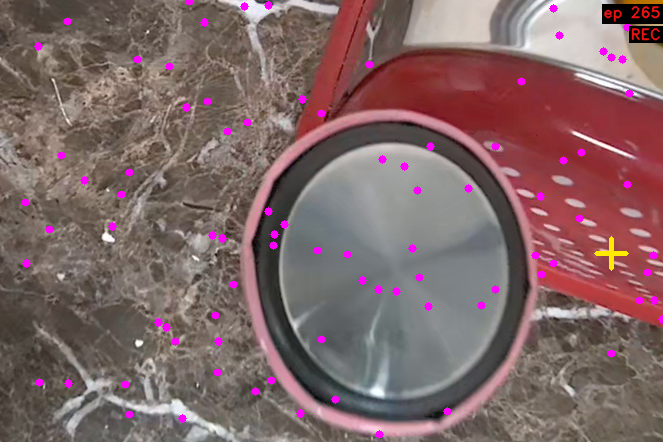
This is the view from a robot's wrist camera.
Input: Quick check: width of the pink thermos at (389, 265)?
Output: The pink thermos at (389, 265): about 6.1 centimeters.
